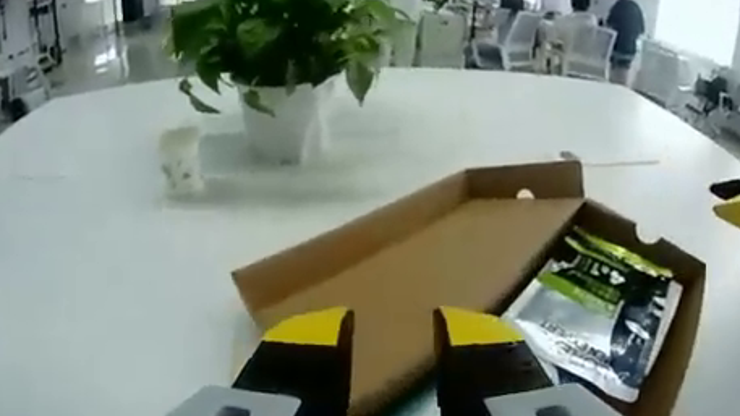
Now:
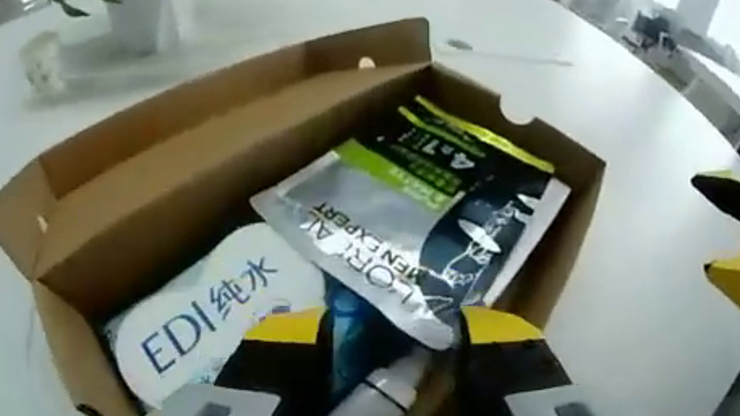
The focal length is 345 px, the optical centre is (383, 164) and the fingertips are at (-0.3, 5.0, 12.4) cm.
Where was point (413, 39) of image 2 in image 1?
[569, 178]
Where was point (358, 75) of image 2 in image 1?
[524, 207]
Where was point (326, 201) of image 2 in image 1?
[546, 319]
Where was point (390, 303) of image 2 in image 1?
[599, 380]
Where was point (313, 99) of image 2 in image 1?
[504, 235]
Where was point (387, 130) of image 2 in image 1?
[560, 256]
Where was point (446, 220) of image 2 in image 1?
[618, 323]
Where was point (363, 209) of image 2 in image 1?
[569, 322]
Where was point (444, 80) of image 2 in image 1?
[594, 212]
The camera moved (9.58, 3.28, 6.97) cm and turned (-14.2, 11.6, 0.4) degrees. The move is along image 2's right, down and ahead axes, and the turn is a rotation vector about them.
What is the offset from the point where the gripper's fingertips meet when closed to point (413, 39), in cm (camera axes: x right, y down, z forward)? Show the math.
Match in image 1: (569, 178)
Lens distortion: too large to triangulate
Depth by eye ≈ 26.4 cm
Right of the camera ≈ 2.4 cm
Down from the camera ≈ -10.0 cm
From the fingertips = (right, down, depth) − fingertips = (2.4, -10.0, 26.4) − (-0.3, 5.0, 12.4) = (2.7, -15.0, 14.0) cm
Would closing now pinch that exact spot? no
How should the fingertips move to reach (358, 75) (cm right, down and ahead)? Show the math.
Match in image 1: (524, 207)
Lens distortion: too large to triangulate
Depth by eye ≈ 27.2 cm
Right of the camera ≈ -2.0 cm
Down from the camera ≈ -7.2 cm
From the fingertips = (right, down, depth) − fingertips = (-2.0, -7.2, 27.2) − (-0.3, 5.0, 12.4) = (-1.7, -12.2, 14.8) cm
Would closing now pinch that exact spot? no
